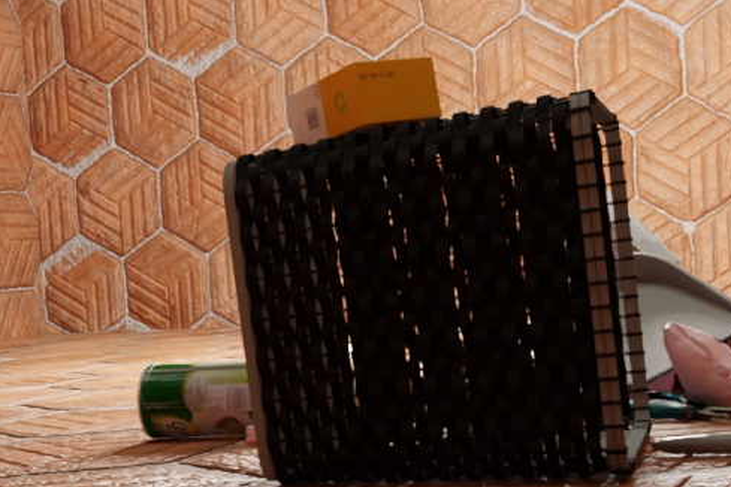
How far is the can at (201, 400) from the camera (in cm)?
121.5
